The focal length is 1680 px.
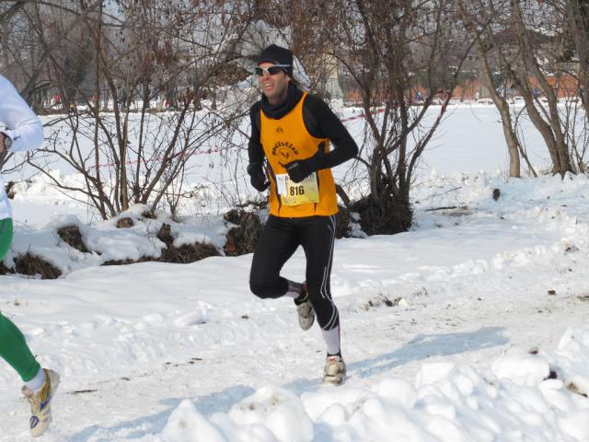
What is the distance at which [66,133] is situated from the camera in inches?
778

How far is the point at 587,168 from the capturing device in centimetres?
3003

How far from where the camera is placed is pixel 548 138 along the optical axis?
2928 cm

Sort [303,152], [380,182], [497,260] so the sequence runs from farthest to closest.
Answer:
[380,182] > [497,260] > [303,152]

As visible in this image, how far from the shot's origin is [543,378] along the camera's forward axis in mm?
8523

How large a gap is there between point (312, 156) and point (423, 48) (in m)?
12.1

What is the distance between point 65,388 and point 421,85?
12609 millimetres

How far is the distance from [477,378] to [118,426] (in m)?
1.76

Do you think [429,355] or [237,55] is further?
[237,55]

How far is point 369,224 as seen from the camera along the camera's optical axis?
21.9 meters

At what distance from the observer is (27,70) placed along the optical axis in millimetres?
17797

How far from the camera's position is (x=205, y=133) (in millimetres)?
19594

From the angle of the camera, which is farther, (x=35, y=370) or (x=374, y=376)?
(x=374, y=376)

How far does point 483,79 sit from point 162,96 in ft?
38.3

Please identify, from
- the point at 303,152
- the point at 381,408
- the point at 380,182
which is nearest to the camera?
the point at 381,408

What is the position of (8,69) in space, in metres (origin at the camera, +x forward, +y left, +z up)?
(17.58, 2.98, 1.58)

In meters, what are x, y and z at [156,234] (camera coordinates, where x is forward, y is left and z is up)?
(18.45, 1.51, -0.15)

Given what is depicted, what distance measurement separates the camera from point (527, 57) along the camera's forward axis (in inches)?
1118

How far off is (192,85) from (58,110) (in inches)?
61.6

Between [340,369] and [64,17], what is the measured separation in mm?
8929

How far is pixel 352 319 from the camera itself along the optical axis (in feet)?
43.8

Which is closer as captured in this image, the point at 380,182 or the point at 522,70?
the point at 380,182

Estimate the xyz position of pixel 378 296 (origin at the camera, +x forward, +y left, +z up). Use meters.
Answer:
(14.53, -0.73, -0.65)
